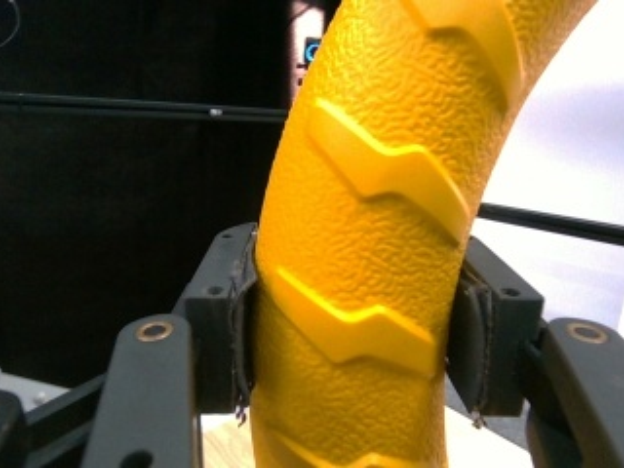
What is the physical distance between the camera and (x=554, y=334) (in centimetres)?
6.9

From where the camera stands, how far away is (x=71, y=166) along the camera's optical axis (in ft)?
3.27

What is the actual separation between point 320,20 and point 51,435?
1489mm

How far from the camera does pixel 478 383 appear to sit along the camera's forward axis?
7.6 cm

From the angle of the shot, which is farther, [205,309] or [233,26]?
[233,26]

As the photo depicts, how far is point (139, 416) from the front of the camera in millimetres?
52

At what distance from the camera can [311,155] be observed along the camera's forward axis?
0.07 m

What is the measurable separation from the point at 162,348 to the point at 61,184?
1098 mm

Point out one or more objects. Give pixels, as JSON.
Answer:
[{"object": "yellow ring", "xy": [373, 256]}]

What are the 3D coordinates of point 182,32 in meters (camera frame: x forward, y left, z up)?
(1.100, 0.339, 0.528)

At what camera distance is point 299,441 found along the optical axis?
0.08 metres

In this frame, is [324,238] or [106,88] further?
[106,88]

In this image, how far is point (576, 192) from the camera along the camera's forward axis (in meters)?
1.45

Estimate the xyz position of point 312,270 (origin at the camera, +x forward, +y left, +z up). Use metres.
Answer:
(0.072, 0.000, -0.006)

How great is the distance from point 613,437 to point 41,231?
1.16 meters

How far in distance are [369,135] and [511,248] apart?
1.72 m

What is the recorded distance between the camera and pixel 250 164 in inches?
52.67

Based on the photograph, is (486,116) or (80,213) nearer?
(486,116)
